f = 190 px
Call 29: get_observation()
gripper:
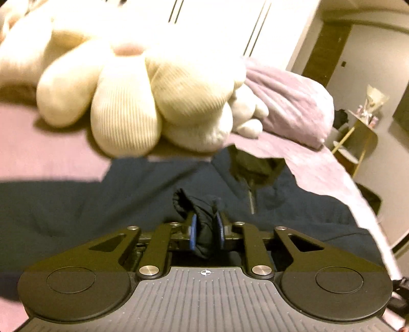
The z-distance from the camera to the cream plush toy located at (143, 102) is 31.2 centimetres.
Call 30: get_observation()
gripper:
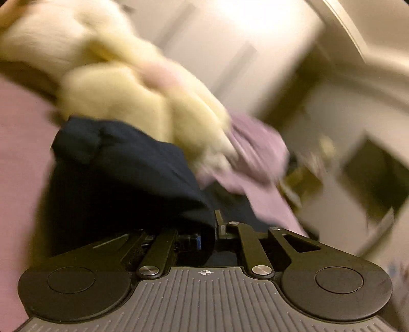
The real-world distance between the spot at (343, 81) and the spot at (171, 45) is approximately 264.7 centimetres.
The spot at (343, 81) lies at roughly 224.5 centimetres from the camera.
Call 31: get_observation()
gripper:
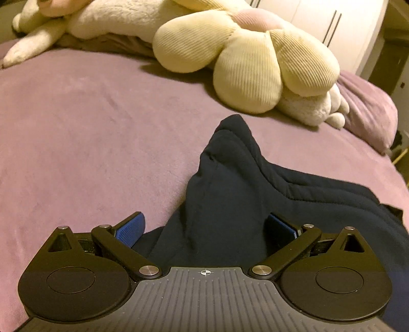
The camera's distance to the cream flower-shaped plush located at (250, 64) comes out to 32.8 centimetres.
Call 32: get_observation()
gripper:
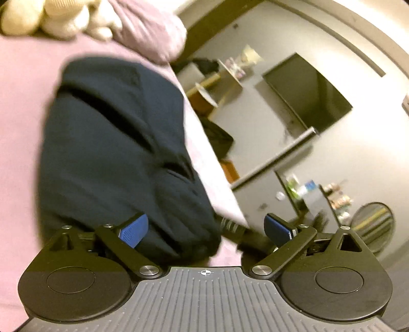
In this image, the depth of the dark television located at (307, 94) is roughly 163.5 centimetres.
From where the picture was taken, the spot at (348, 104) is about 138.3 centimetres away.
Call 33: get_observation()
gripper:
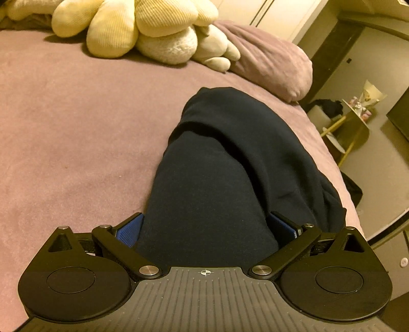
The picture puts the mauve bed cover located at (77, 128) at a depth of 19.9 centimetres.
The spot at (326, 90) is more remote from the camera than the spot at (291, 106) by 159.8 centimetres.
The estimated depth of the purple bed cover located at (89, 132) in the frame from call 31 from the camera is 19.8 centimetres.
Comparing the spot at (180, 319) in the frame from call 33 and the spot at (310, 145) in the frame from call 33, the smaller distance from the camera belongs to the spot at (180, 319) in the frame from call 33.
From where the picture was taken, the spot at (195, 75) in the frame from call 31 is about 45.2 centimetres away.
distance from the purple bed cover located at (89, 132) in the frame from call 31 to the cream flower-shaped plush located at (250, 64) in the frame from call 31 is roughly 30.8 centimetres
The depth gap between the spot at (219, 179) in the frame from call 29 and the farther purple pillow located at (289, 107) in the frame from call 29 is 28.3 centimetres.
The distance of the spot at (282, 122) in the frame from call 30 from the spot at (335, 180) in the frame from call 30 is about 165.5 centimetres.
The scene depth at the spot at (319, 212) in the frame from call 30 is 191.6 centimetres.
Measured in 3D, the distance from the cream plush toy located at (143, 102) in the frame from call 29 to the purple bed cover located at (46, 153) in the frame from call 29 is 21.8 centimetres.
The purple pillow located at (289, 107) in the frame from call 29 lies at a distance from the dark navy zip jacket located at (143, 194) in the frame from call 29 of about 56.6 centimetres.
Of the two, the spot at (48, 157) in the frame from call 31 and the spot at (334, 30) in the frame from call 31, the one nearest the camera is the spot at (48, 157) in the frame from call 31.
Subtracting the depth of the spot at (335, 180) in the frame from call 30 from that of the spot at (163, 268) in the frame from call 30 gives -183.2 centimetres.
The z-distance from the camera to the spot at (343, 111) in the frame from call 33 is 184.5 centimetres.
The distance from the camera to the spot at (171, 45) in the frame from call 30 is 162.6 centimetres.
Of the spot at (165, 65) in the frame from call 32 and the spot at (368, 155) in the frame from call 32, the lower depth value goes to the spot at (165, 65) in the frame from call 32.
